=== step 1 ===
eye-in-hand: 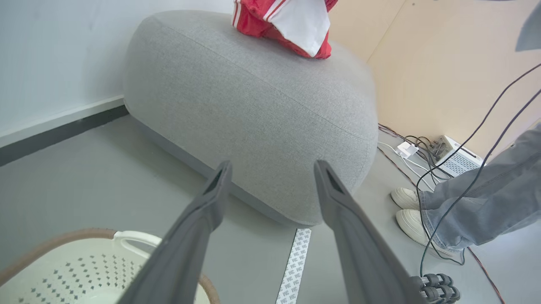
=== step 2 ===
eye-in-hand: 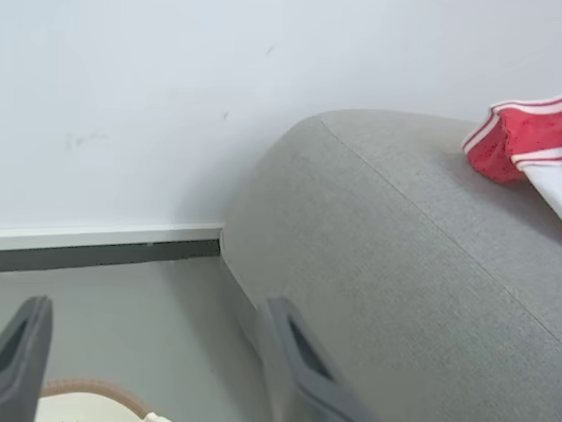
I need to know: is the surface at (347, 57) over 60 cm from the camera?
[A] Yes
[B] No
A
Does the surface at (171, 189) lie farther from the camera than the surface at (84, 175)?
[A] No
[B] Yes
B
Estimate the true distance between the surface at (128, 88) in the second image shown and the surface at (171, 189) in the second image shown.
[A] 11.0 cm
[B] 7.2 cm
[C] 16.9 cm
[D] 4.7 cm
C
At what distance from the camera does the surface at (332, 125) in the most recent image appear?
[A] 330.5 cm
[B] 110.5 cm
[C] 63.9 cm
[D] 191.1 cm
C
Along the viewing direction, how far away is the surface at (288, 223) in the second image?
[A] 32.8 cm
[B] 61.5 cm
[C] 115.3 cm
B
